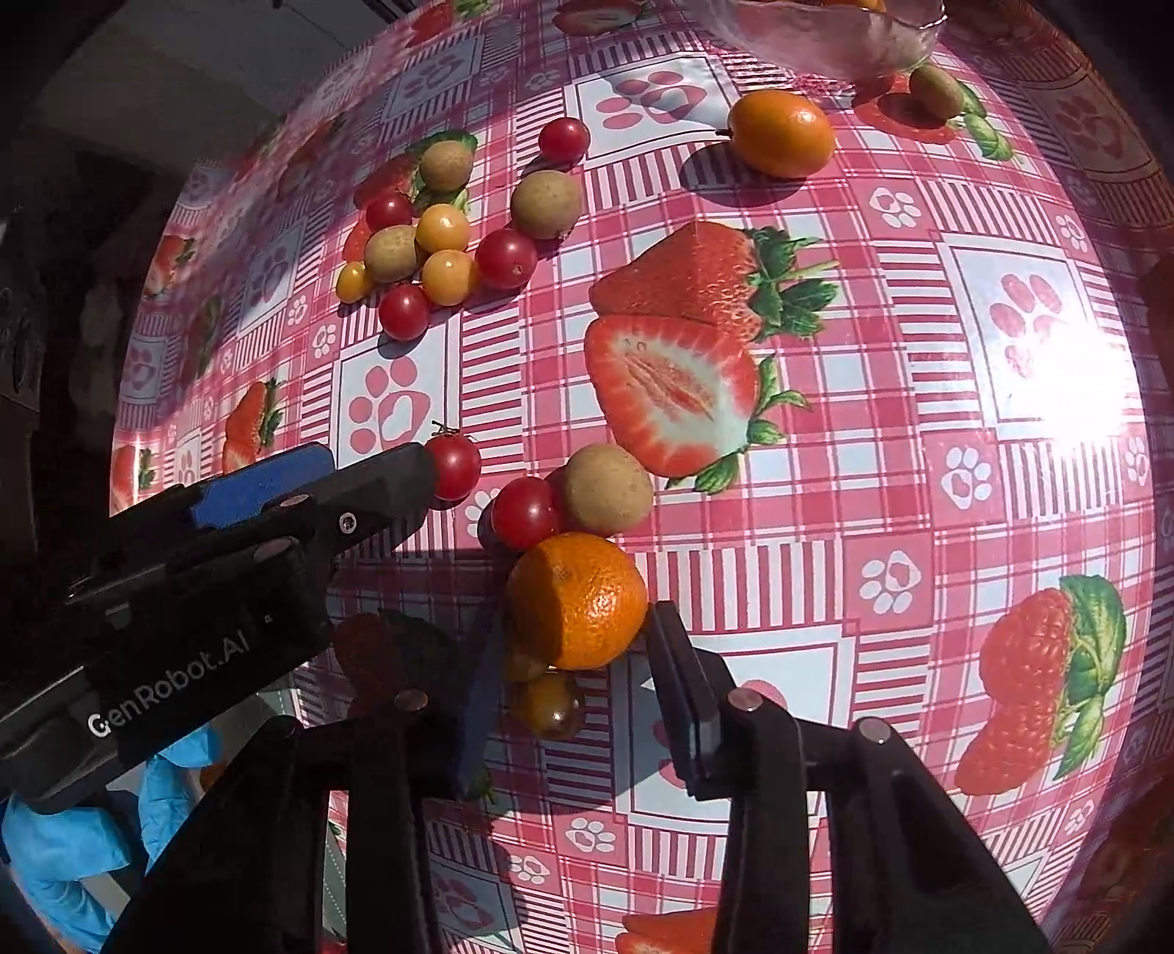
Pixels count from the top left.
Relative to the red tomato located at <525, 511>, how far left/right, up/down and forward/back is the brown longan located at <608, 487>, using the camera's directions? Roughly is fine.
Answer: Right: 2 centimeters; up: 1 centimeter; back: 1 centimeter.
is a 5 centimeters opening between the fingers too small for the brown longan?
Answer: No.
